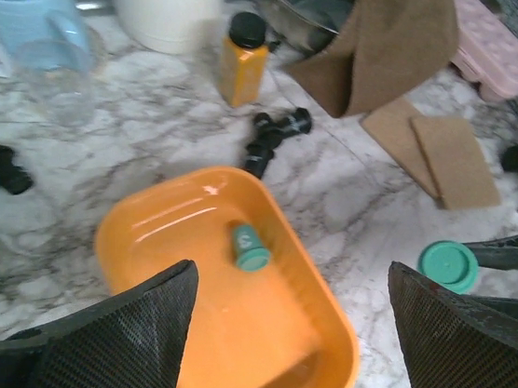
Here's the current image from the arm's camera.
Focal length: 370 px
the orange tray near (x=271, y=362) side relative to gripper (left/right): left
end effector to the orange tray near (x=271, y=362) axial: 1.7in
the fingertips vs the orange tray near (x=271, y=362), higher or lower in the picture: higher
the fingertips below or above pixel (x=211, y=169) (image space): below
